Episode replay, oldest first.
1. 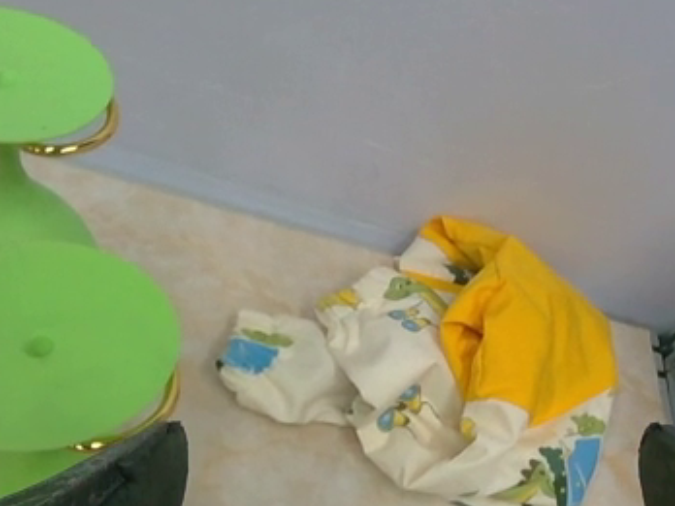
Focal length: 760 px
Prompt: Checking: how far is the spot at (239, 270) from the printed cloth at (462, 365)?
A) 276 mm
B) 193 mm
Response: B) 193 mm

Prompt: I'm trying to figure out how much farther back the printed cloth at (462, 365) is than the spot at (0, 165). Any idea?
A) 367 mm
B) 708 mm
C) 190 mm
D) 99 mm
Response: C) 190 mm

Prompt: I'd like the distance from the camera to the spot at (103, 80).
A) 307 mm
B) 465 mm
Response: A) 307 mm

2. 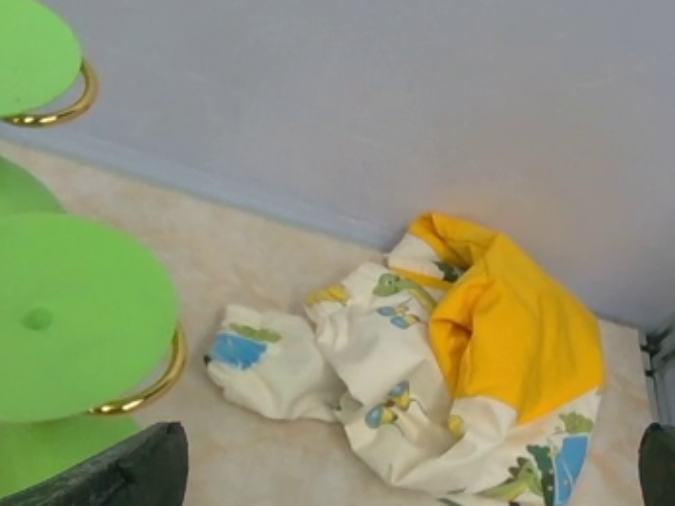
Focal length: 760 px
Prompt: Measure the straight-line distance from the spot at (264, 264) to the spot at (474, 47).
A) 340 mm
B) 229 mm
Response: B) 229 mm

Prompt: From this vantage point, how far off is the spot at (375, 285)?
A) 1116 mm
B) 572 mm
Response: B) 572 mm

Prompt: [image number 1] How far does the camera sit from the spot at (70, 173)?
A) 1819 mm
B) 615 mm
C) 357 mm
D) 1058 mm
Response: B) 615 mm

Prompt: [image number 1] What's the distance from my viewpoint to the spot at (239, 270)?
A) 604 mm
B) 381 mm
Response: A) 604 mm

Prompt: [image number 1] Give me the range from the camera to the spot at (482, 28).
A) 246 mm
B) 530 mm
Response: B) 530 mm

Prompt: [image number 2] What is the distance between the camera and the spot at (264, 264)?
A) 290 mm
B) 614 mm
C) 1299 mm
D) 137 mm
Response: B) 614 mm

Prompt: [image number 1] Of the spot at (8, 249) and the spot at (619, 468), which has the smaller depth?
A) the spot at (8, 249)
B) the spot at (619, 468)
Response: A) the spot at (8, 249)

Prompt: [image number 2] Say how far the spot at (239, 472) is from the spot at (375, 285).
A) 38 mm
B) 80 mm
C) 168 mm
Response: C) 168 mm

